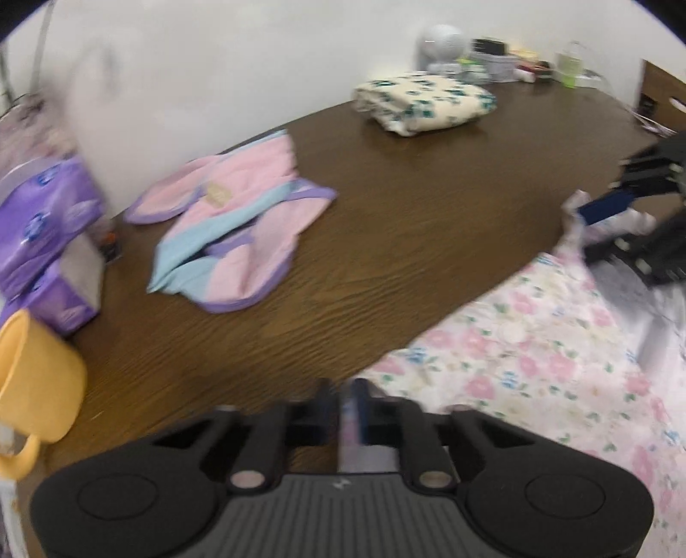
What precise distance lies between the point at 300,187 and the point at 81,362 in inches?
10.45

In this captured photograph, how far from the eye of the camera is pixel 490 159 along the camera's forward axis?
29.4 centimetres

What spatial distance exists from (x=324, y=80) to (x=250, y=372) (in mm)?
486

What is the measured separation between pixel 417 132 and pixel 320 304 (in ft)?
0.883

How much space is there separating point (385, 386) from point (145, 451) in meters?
0.125

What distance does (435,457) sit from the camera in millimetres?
69

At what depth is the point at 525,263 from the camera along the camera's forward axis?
20.6cm

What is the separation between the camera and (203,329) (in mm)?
217

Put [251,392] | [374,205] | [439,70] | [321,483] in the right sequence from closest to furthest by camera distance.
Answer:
[321,483]
[251,392]
[374,205]
[439,70]

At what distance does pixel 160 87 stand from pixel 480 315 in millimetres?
482

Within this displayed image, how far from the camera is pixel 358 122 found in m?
0.390

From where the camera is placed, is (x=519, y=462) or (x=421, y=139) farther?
(x=421, y=139)

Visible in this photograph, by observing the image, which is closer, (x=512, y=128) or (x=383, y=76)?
(x=512, y=128)

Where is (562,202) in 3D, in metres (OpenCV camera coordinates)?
(0.211, -0.105, 0.240)

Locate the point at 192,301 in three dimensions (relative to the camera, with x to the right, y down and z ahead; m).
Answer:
(-0.119, -0.008, 0.234)

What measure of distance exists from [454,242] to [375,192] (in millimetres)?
94

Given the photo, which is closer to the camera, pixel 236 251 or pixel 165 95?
pixel 236 251

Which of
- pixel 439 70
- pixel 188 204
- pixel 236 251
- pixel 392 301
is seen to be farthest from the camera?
pixel 439 70

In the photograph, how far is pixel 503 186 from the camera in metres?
0.263

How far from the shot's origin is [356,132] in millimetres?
368

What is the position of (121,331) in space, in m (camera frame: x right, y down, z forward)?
(-0.194, 0.017, 0.232)

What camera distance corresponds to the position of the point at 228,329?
0.699 feet

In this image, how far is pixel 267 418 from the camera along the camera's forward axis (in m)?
0.088
